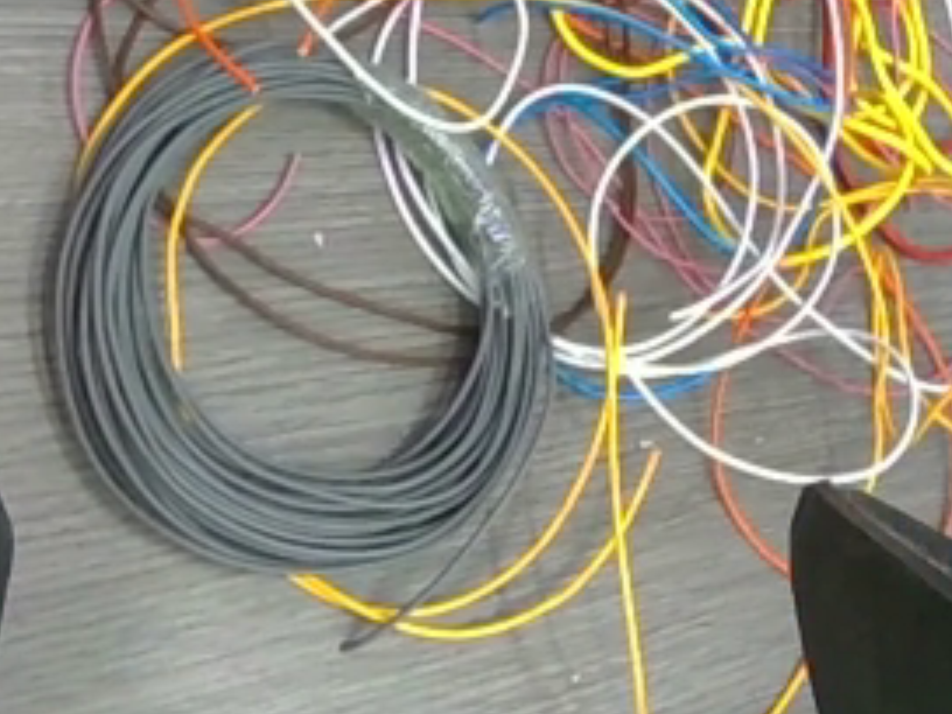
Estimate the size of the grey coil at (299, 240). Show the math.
Real size ≈ 11.3 cm
Opposite edges: (299, 61), (299, 568)
Size in pixels = 568 - 61 = 507 px
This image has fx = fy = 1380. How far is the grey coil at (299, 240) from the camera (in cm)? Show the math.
Distance = focal length * real size / size in pixels = 1380 * 11.3 / 507 = 30.8 cm
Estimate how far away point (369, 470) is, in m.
0.32
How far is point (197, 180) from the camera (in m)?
0.31
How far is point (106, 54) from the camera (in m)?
0.30
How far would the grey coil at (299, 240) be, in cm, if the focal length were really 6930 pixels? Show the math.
Distance = focal length * real size / size in pixels = 6930 * 11.3 / 507 = 154.5 cm
